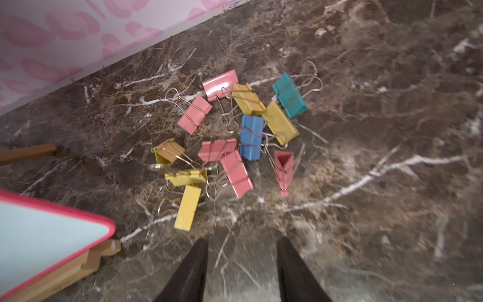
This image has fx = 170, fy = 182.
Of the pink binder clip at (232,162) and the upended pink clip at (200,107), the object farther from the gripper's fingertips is the upended pink clip.
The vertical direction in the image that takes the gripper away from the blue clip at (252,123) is down.
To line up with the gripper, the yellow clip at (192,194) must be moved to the right in this image.
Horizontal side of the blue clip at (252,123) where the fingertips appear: left
